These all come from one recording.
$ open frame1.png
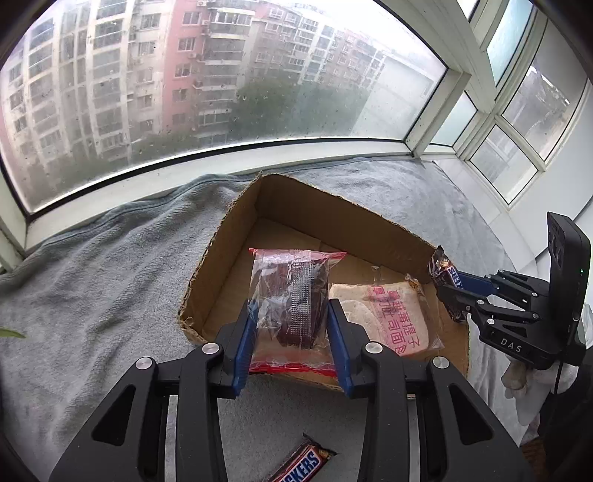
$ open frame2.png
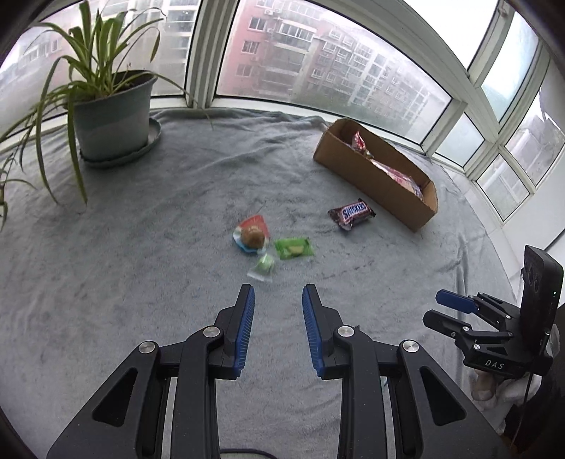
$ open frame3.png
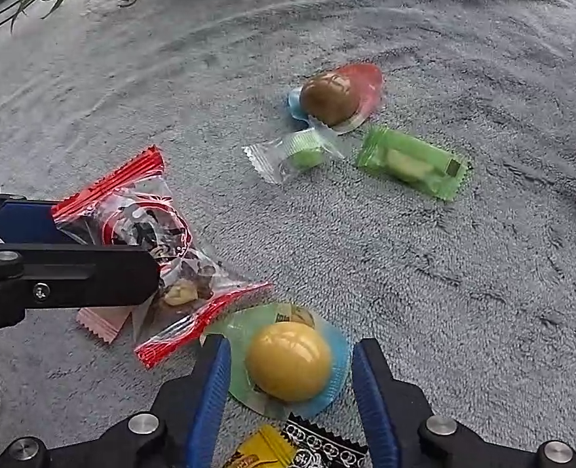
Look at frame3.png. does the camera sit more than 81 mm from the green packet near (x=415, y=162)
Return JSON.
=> {"result": true}
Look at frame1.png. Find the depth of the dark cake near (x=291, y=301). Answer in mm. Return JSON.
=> {"result_mm": 105}
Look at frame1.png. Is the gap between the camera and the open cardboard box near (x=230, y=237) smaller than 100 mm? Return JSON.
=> {"result": false}
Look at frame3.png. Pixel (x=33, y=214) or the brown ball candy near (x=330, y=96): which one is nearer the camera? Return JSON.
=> {"result": "pixel (x=33, y=214)"}
